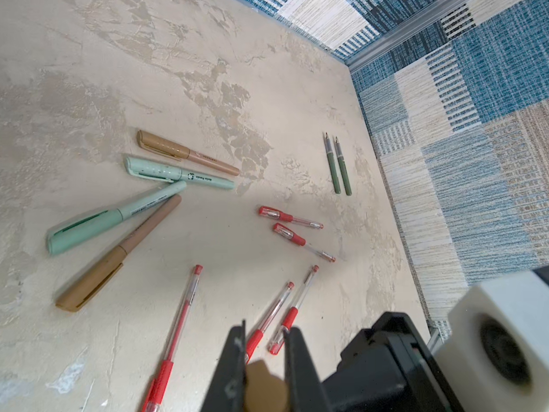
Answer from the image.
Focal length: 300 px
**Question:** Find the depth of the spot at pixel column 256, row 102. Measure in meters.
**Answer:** around 0.472 meters

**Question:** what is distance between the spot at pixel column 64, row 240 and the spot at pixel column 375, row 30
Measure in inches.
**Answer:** around 33.1 inches

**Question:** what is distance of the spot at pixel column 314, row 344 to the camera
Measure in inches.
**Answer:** around 17.2 inches

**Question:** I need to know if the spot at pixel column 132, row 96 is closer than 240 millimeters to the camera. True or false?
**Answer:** false

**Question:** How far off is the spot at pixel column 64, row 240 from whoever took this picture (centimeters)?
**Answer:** around 23.1 centimeters

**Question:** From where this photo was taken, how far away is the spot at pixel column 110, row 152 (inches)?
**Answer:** around 11.1 inches

